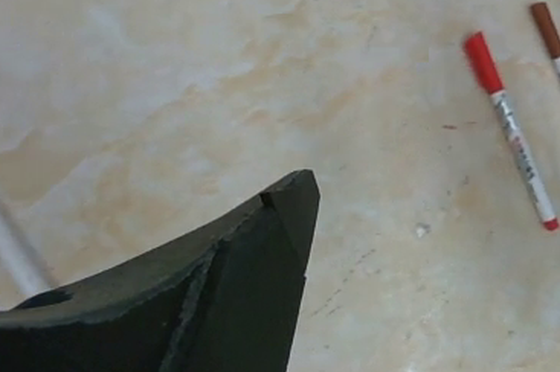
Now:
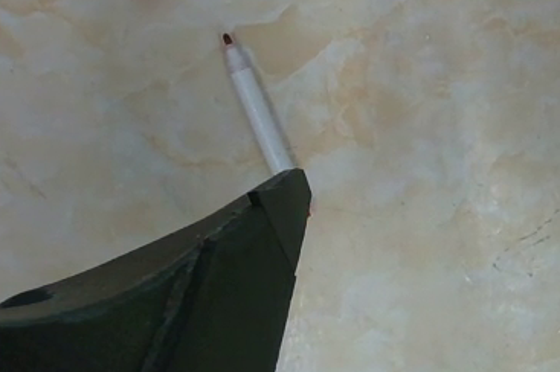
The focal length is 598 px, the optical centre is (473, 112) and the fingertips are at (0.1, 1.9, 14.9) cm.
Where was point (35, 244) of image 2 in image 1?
out of view
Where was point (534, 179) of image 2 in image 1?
[317, 254]
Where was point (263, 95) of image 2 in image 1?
[9, 224]
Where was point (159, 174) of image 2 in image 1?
out of view
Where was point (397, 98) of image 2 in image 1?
[162, 201]
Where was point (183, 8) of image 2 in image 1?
out of view
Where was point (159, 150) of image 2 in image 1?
out of view
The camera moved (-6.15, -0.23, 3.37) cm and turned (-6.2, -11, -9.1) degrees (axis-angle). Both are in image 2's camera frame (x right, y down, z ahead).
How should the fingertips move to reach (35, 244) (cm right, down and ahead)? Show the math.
In image 1: out of view, so can't triangulate
Depth ≈ 23.7 cm
Right of the camera ≈ -17.6 cm
Down from the camera ≈ 5.3 cm
From the fingertips = (right, down, depth) - fingertips = (-17.6, 5.3, 23.7) - (0.1, 1.9, 14.9) = (-17.7, 3.4, 8.8) cm
If I closed now, would that point be between the fingertips? no
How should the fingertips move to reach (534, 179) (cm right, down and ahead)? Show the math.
In image 1: (317, 254)
Lens distortion: small
Without the rotation = (317, 254) rotated by (6.2, 11, 9.1) degrees = (422, 168)
Disparity in x = 422 - 534 = -112 px
Pixels from centre = 422 - 473 = -51 px
Depth = (focal length * move right - pixels from centre * move ahead) / disparity = (598 * (-6.15) - (-51) * 3.37) / (-112) = (-3677.7 - (-171.87)) / (-112) = -3505.83 / (-112) = 31.3 cm
Right of the camera = (x - centre x) * depth / focal length = (534 - 473) * 31.3 / 598 = 3.2 cm
Down from the camera = (y - centre y) * depth / focal length = (179 - 112) * 31.3 / 598 = 3.5 cm
From the fingertips = (right, down, depth) - fingertips = (3.2, 3.5, 31.3) - (0.1, 1.9, 14.9) = (3.1, 1.6, 16.4) cm
If I closed now, would that point be between the fingertips? no
